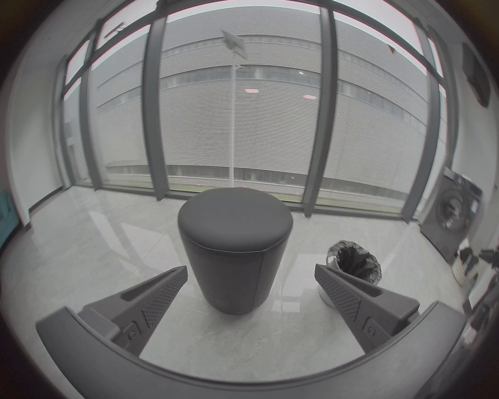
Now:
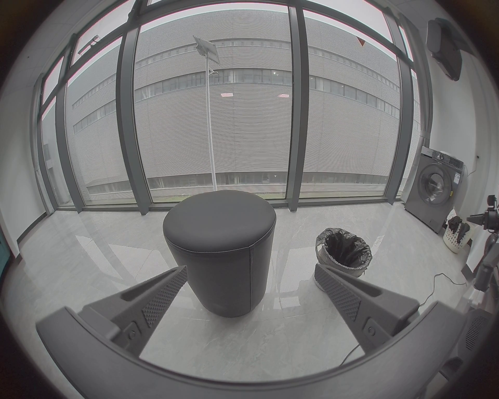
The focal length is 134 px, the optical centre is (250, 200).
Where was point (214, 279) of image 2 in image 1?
[222, 277]
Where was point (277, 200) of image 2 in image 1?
[293, 203]
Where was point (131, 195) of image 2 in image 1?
[148, 180]
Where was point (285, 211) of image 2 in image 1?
[299, 216]
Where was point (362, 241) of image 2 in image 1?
[375, 259]
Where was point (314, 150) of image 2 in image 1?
[335, 156]
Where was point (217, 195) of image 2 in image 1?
[235, 193]
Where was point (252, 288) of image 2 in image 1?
[257, 290]
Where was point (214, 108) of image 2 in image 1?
[238, 103]
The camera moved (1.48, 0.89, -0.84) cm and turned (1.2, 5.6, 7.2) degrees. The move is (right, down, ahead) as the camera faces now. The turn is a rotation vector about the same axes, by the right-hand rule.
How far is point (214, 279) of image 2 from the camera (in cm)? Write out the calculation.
Same point in image 1: (222, 277)
Lens distortion: too large to triangulate
Depth ≈ 29.2 cm
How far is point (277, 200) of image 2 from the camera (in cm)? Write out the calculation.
Same point in image 1: (293, 203)
Lens distortion: small
With the camera's turn undone = (293, 203) rotated by (-1.2, -5.6, -7.2) degrees = (279, 201)
Shift in x = 279 - 277 = 2 px, too small to triangulate
Depth ≈ 130.2 cm
